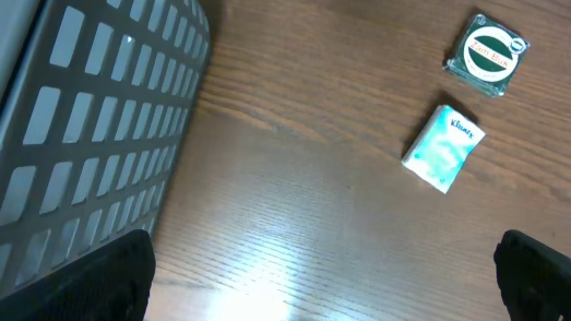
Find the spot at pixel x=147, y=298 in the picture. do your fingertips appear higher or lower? The fingertips are higher in the picture.
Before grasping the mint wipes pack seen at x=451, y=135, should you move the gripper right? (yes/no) yes
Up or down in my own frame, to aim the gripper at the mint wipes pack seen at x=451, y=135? For pointing at the mint wipes pack seen at x=451, y=135, the required vertical shift in the gripper's own frame is down.
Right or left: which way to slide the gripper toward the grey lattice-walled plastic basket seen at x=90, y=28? Left, that's it.
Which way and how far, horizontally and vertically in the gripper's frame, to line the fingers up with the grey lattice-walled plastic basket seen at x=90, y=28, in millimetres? Aligning the claw with the grey lattice-walled plastic basket seen at x=90, y=28 in the gripper's frame takes 111 millimetres left and 40 millimetres up.
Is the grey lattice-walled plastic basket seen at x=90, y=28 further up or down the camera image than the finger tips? In the camera image, the grey lattice-walled plastic basket seen at x=90, y=28 appears further up.
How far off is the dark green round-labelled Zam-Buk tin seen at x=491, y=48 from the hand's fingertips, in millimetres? The gap is 335 millimetres.
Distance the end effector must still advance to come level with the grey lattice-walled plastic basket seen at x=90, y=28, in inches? 4.0 inches more.
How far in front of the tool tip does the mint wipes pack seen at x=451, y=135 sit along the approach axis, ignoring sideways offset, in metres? The mint wipes pack seen at x=451, y=135 is 0.238 metres ahead.
